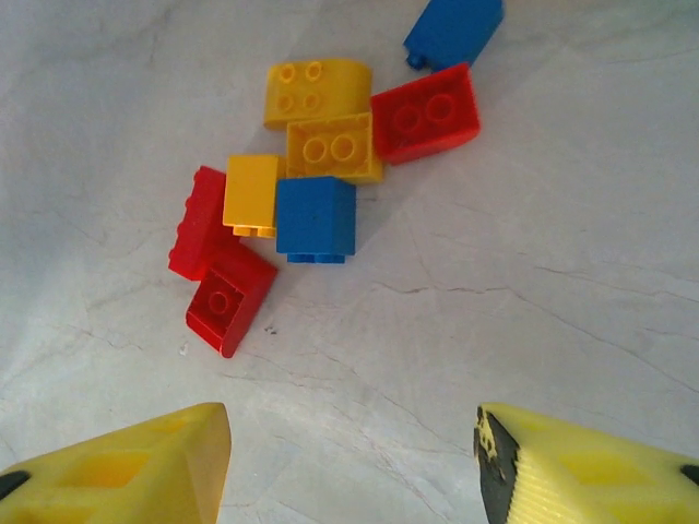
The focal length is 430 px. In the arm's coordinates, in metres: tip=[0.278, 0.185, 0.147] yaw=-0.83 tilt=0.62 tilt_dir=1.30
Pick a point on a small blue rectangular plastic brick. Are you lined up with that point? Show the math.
Small blue rectangular plastic brick: pixel (317, 207)
Where the gripper would land if it went straight down: (444, 346)
Offset right in the picture ≈ -0.055 m
Offset up in the picture ≈ 0.070 m
Picture right, in the arm's axes = (cos(yaw), sin(yaw)) = (cos(-0.83), sin(-0.83)) = (0.675, -0.738)
Picture up, in the arm's axes = (-sin(yaw), cos(yaw)) = (0.738, 0.675)
Move = offset right × picture right + offset up × picture up = -0.055 × (0.675, -0.738) + 0.070 × (0.738, 0.675) = (0.015, 0.088) m
Goal = tip + move = (0.278, 0.185) + (0.015, 0.088) = (0.293, 0.273) m
Length of the move = √(0.015² + 0.088²) = 0.089 m
Lined up (within 0.02 m)? 0.089 ≥ 0.02, so no
